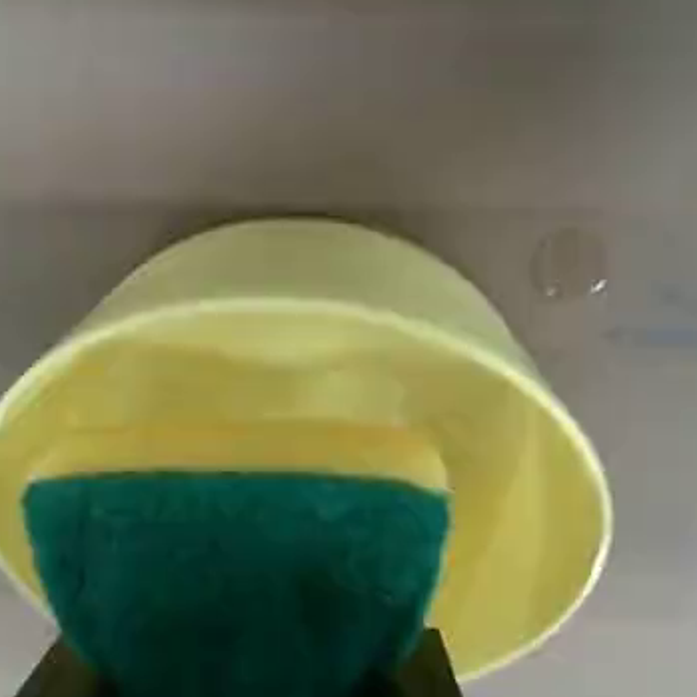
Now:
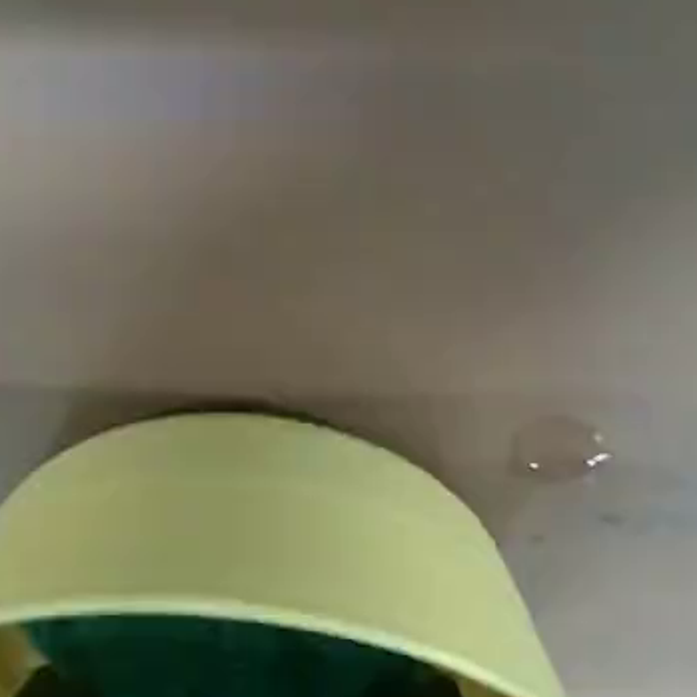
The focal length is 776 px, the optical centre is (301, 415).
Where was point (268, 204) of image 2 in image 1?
[339, 25]
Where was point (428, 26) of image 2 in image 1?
out of view
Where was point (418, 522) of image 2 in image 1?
[455, 296]
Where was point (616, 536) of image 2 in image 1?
[617, 354]
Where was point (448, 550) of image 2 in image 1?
[479, 318]
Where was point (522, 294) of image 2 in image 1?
[541, 109]
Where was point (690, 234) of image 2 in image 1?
[678, 52]
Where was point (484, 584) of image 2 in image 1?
[508, 346]
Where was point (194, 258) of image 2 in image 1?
[276, 76]
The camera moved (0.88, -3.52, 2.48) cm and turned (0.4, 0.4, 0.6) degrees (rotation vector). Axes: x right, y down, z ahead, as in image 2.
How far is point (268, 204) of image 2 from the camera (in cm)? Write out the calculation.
In image 1: (339, 25)
Lens distortion: small
With the camera's turn undone = (339, 25) rotated by (-0.4, -0.4, -0.6) degrees = (329, 32)
Parallax in y = 32 - 204 = -172 px
Pixels from centre = 32 - 415 = -383 px
Depth = (focal length · move down - pixels from centre · move ahead) / parallax = (776 · (-3.52) - (-383) · 2.48) / (-172) = (-2731.52 - (-949.84)) / (-172) = -1781.68 / (-172) = 10.4 cm
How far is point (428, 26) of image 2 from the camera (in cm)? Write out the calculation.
In image 1: out of view, so can't triangulate
Depth ≈ 8.5 cm
